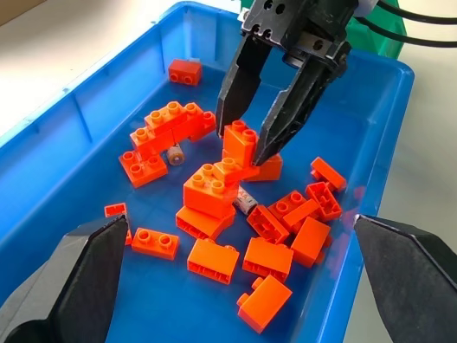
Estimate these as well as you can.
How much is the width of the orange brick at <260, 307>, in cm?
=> I'd say 1.8 cm.
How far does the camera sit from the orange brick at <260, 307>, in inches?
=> Depth: 7.7 in.
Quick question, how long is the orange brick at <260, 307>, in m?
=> close to 0.031 m
